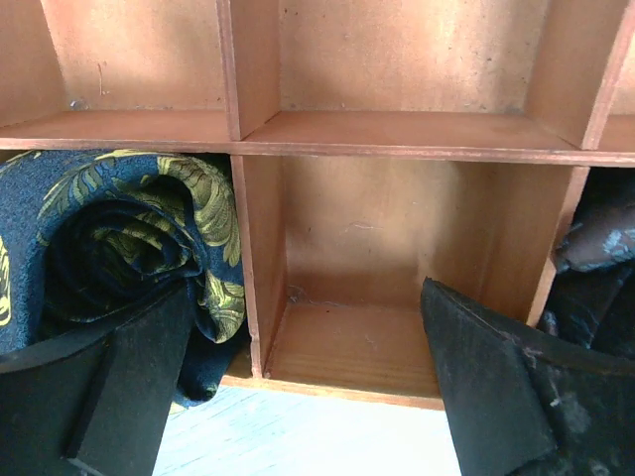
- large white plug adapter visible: no
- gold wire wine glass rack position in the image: not found
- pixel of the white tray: not in view
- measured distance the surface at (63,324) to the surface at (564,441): 130 mm
